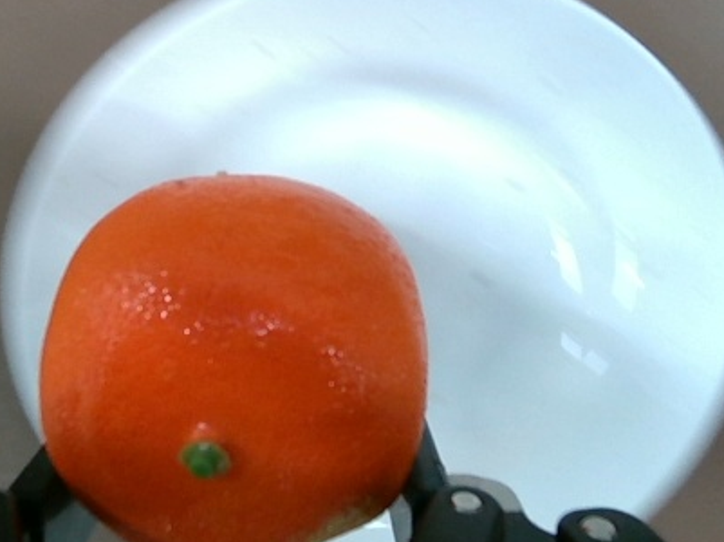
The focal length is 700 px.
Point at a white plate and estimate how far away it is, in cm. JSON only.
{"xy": [555, 186], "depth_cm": 20.8}
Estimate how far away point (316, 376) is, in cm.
11.5
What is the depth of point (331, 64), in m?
0.197
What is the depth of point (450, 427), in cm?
23.0
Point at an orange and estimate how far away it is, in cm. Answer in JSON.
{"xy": [233, 387], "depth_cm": 11.4}
